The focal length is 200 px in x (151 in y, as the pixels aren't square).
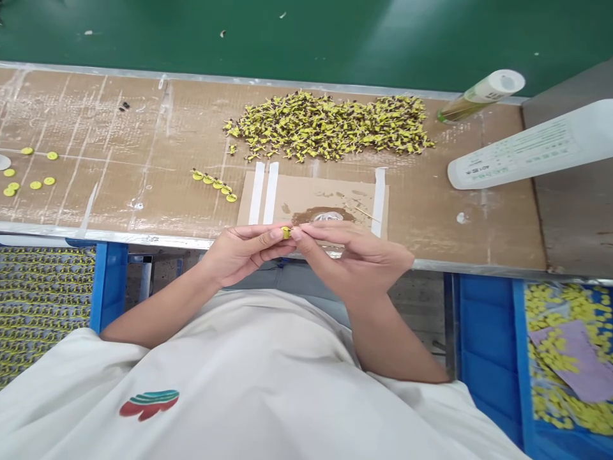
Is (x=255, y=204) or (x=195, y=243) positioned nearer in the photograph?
(x=195, y=243)

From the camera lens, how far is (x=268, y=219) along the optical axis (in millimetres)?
327

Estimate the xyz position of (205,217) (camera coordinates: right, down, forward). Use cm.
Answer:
(-16.0, -2.7, 29.6)

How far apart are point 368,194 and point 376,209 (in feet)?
0.109

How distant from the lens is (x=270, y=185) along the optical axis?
1.106 ft

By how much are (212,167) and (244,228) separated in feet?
0.595

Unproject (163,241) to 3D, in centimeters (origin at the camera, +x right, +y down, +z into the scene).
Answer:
(-22.5, 2.5, 27.1)

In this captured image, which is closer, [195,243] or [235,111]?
[195,243]

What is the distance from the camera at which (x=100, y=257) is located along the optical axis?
0.308 meters

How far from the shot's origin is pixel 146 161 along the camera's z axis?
0.276 meters

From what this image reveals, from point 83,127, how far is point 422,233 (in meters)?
0.633

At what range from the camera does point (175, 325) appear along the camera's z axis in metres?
0.229

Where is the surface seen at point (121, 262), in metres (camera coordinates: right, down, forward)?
(-0.468, 0.115, 0.399)

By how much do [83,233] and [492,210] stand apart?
0.689 meters

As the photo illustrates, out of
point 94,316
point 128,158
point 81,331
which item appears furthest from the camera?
point 94,316

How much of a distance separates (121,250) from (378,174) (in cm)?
61.2

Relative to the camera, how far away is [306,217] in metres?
0.350

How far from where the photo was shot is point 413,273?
1.338m

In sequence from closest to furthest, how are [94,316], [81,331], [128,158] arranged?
[81,331]
[128,158]
[94,316]

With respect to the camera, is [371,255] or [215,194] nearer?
[371,255]

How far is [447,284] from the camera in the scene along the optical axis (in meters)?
0.738

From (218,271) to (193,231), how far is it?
12.0 cm

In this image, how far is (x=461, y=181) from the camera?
43.0 centimetres
